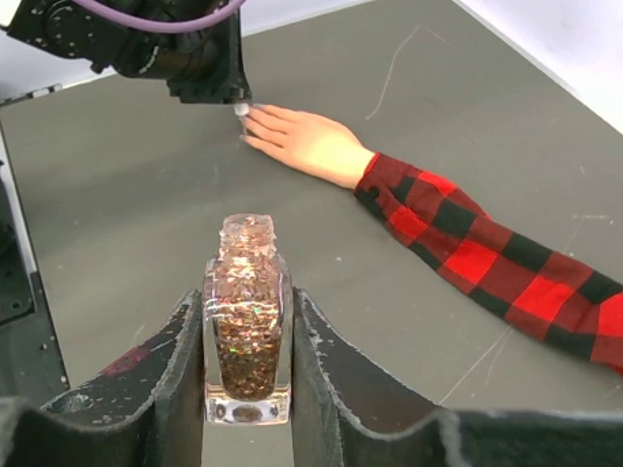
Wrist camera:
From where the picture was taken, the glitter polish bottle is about 12 cm away.
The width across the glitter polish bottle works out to 2 cm.
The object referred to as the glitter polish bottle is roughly 5 cm long.
